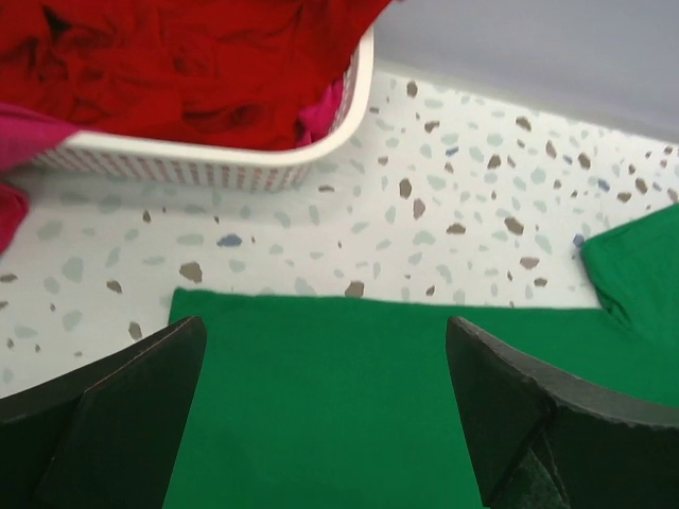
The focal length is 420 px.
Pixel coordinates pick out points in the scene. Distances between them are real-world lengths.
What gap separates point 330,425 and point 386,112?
0.293 meters

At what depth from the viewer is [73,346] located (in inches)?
11.32

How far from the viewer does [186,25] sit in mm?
350

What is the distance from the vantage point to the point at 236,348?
0.307m

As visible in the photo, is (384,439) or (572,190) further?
(572,190)

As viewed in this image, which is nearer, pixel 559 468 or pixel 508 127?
pixel 559 468

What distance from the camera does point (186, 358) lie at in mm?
130

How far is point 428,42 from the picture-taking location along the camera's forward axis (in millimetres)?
430

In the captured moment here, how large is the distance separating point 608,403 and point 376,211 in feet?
1.007

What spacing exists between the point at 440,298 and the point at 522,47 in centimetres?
28.4

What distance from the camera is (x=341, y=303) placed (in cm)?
33.6

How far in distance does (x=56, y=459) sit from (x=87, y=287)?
27.0 cm

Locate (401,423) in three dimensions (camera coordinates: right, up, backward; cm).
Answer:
(4.2, -12.6, -31.3)

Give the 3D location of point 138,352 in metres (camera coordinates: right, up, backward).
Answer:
(-0.053, -0.024, -0.104)

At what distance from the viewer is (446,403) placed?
1.064ft

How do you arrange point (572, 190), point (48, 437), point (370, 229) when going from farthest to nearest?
point (572, 190) > point (370, 229) > point (48, 437)

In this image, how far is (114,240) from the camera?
31.7cm

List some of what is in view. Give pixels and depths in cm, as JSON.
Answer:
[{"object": "white basket", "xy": [213, 164], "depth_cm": 29.0}, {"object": "red t-shirt", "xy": [191, 64], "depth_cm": 32.2}, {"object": "magenta-pink t-shirt", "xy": [21, 127], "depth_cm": 24.1}]
